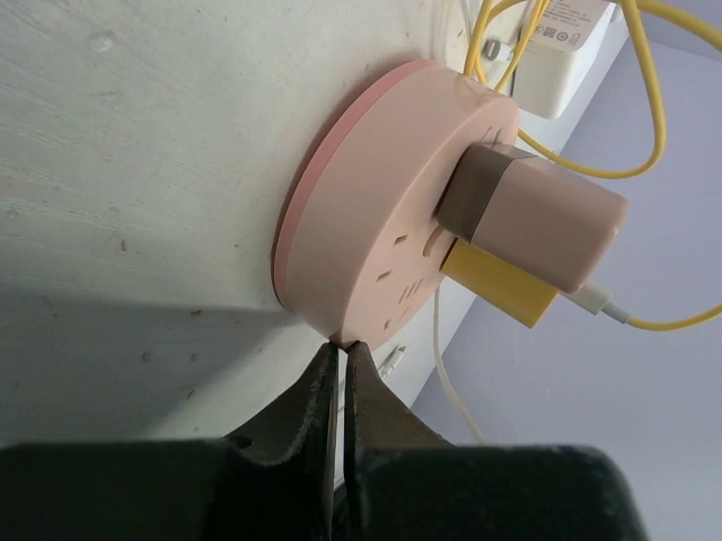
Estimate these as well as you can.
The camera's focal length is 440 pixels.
Prompt: which is nearer, the white charger at (x=570, y=51) or the pink charger at (x=530, y=214)
Response: pink charger

Prompt: How far is it from the white charger at (x=570, y=51) over to the pink charger at (x=530, y=214) (inches)? Roughly is fine. Number only.
Response: 5

Prompt: How much distance separates the camera from the socket at (x=372, y=242) (inches)? Roughly is fine. Number only.
Response: 4

Prompt: Figure out whether the spot at (x=210, y=435) or the spot at (x=85, y=433) is nearer the camera.
Response: spot at (x=85, y=433)

Prompt: depth from camera for the spot at (x=483, y=218)
In inches, please. Roughly is fine. Number only.
Response: 5

Prompt: Give me the depth of the spot at (x=619, y=247). In inches, please. Roughly is fine. Number only.
Response: 27

Prompt: So how far away from us is the spot at (x=484, y=176) in this picture (inches)? Roughly is fine. Number only.
Response: 5

Prompt: Where along the depth axis is the spot at (x=41, y=414), counting from the camera (inches)? Roughly is fine. Number only.
Response: 3

